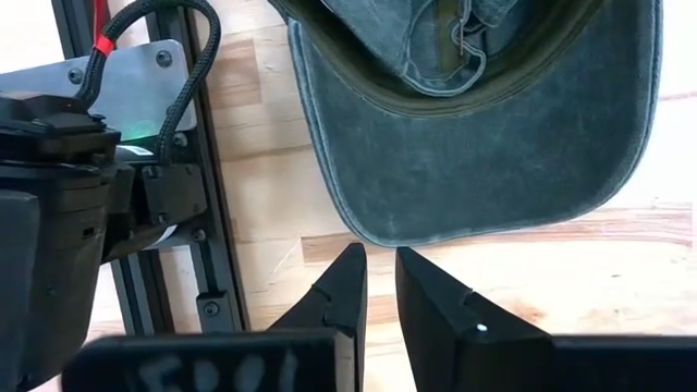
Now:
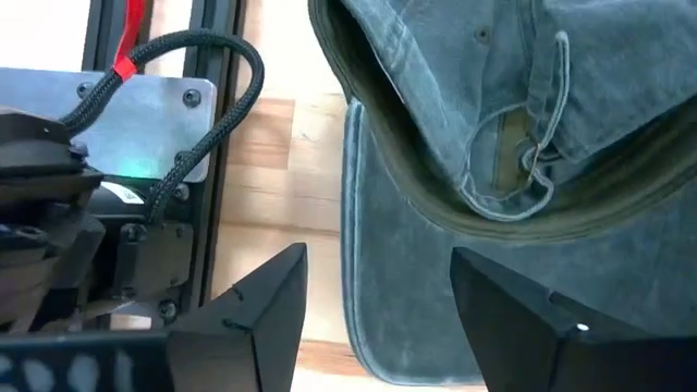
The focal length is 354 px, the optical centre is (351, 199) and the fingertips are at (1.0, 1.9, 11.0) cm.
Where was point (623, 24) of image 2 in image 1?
out of view
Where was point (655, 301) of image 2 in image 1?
[581, 128]
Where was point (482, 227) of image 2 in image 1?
[434, 107]
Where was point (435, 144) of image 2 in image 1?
[370, 41]
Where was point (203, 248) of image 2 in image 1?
[212, 183]
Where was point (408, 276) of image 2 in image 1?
[378, 159]
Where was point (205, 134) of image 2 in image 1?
[183, 85]
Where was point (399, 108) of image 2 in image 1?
[330, 17]
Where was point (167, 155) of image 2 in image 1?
[158, 112]
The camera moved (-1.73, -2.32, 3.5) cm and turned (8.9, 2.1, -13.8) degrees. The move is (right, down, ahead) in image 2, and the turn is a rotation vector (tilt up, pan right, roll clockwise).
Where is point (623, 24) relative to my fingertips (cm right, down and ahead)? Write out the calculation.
Same point in image 1: out of view, so can't triangulate
Estimated depth ≈ 12.8 cm
Right of the camera ≈ 10.0 cm
Down from the camera ≈ -6.4 cm
From the fingertips = (right, down, depth) - fingertips = (10.0, -6.4, 12.8) - (1.0, 1.9, 11.0) = (9.0, -8.3, 1.8) cm
Between the fingers? no
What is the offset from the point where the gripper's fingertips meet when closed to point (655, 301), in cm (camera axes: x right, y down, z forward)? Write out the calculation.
Same point in image 1: (581, 128)
Lens distortion: small
Without the rotation = (581, 128) rotated by (-8.9, -2.1, 13.8) degrees = (565, 238)
Parallax in x = 565 - 655 = -90 px
Pixels from centre = 565 - 351 = 214 px
Depth = (focal length · move right - pixels from centre · move ahead) / parallax = (354 · (-1.73) - 214 · 3.5) / (-90) = (-612.42 - 749) / (-90) = -1361.42 / (-90) = 15.1 cm
Right of the camera = (x - centre x) · depth / focal length = (655 - 351) · 15.1 / 354 = 13.0 cm
Down from the camera = (y - centre y) · depth / focal length = (301 - 199) · 15.1 / 354 = 4.4 cm
From the fingertips = (right, down, depth) - fingertips = (13.0, 4.4, 15.1) - (1.0, 1.9, 11.0) = (12.0, 2.5, 4.1) cm
Between the fingers? no
